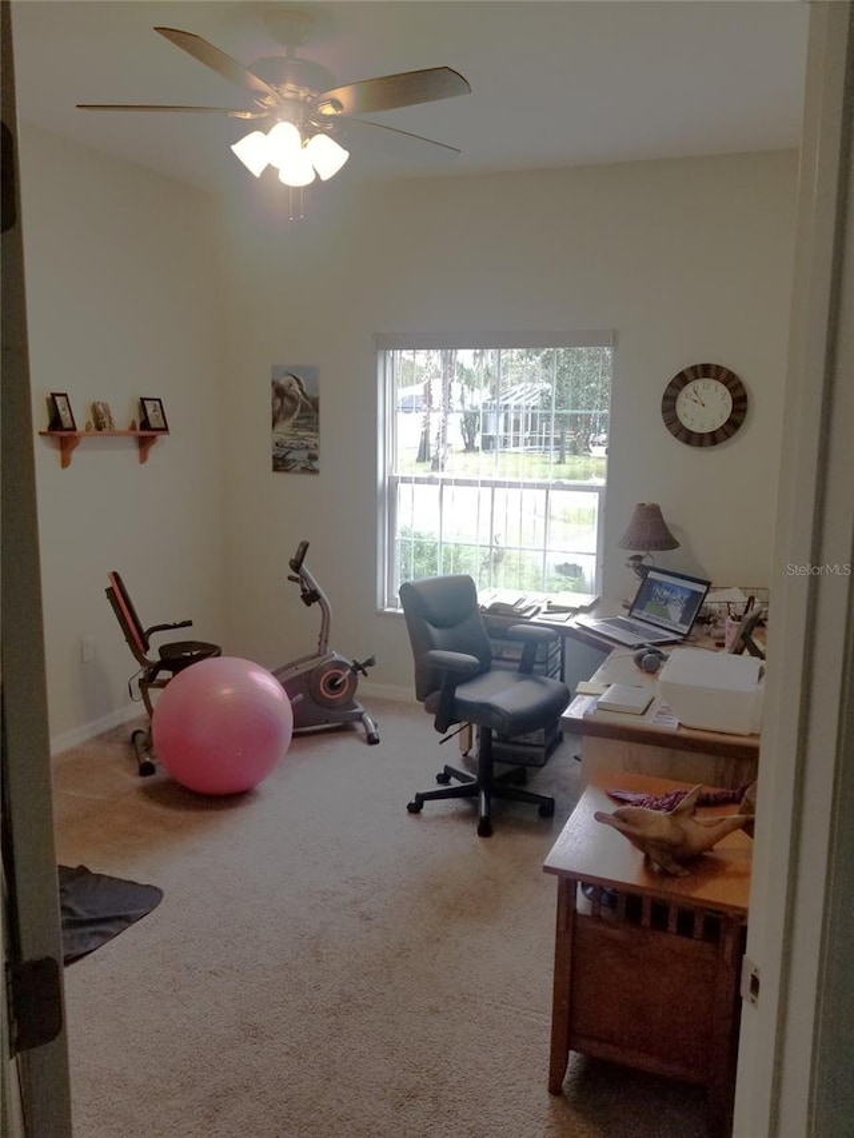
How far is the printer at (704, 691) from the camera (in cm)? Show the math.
Endpoints: (657, 691), (763, 691)
Physical size ≈ 29.3 cm
Size in the image = 763 - 657 = 106 px
Focal length ≈ 870 px
Depth = focal length × physical size / size in the image = 870 × 29.3 / 106 = 240.5 cm
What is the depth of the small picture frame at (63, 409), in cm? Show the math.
Endpoints: (62, 392), (62, 432)
Physical size ≈ 17.8 cm
Size in the image = 432 - 392 = 40 px
Depth = focal length × physical size / size in the image = 870 × 17.8 / 40 = 387.1 cm
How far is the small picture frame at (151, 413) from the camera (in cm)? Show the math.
Endpoints: (153, 397), (153, 432)
Physical size ≈ 18.3 cm
Size in the image = 432 - 397 = 35 px
Depth = focal length × physical size / size in the image = 870 × 18.3 / 35 = 454.9 cm
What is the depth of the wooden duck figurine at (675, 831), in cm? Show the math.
Endpoints: (596, 814), (754, 820)
Physical size ≈ 35.3 cm
Size in the image = √((754 - 596)² + (820 - 814)²) = 158 px
Depth = focal length × physical size / size in the image = 870 × 35.3 / 158 = 194.4 cm
